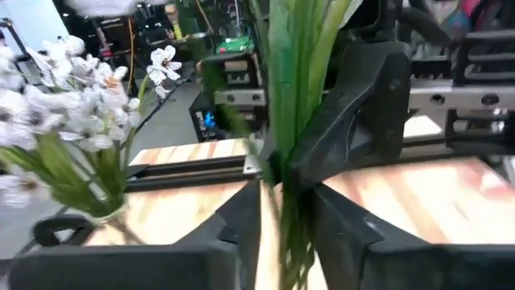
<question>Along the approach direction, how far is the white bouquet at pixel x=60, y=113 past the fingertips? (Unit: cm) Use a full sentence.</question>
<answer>Along the gripper's pointing direction, the white bouquet at pixel x=60, y=113 lies ahead of the fingertips by 8.5 cm.</answer>
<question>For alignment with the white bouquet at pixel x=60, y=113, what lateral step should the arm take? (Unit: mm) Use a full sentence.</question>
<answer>The left/right displacement of the white bouquet at pixel x=60, y=113 relative to the tool tip is 154 mm left.</answer>
